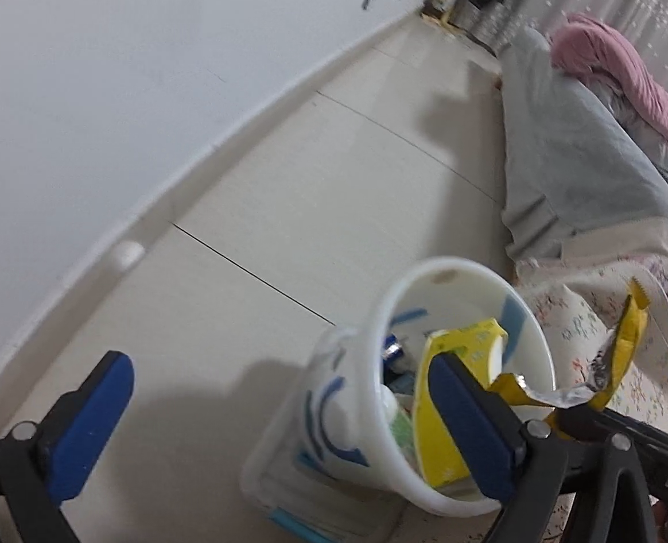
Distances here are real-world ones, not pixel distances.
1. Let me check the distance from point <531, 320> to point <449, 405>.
0.220 m
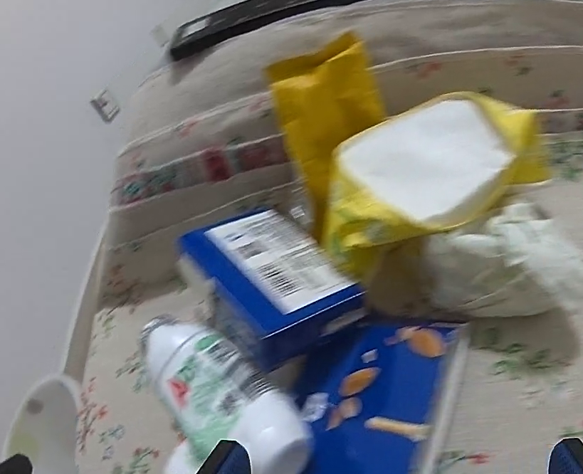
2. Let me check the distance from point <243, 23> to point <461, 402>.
0.266 m
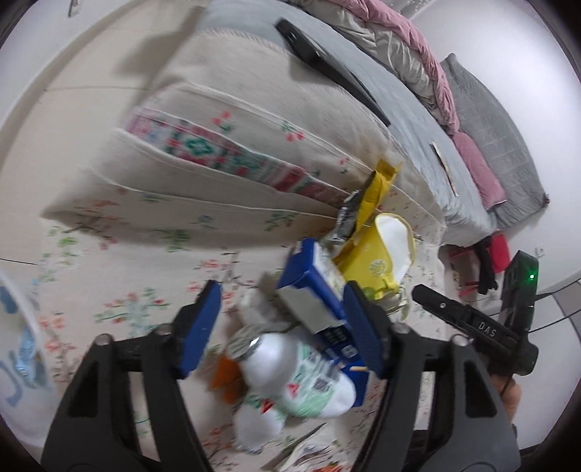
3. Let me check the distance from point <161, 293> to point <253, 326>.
0.074 m
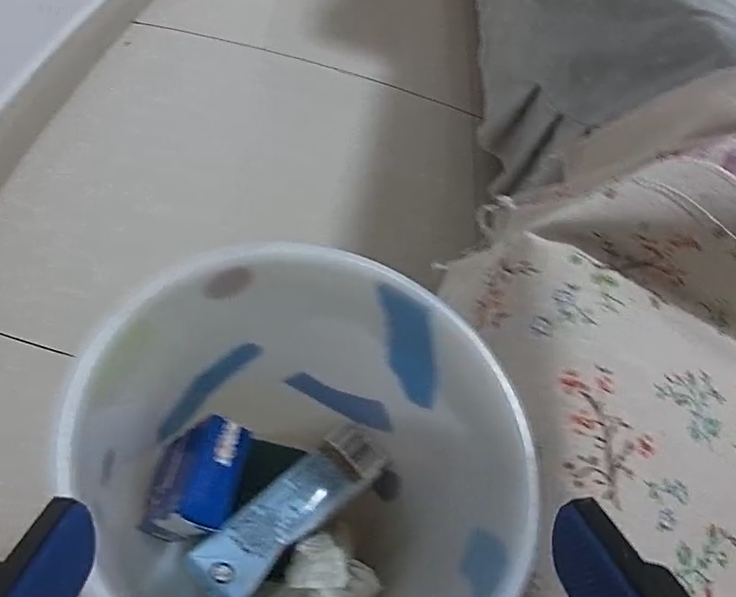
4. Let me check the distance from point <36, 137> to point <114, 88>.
0.141 m
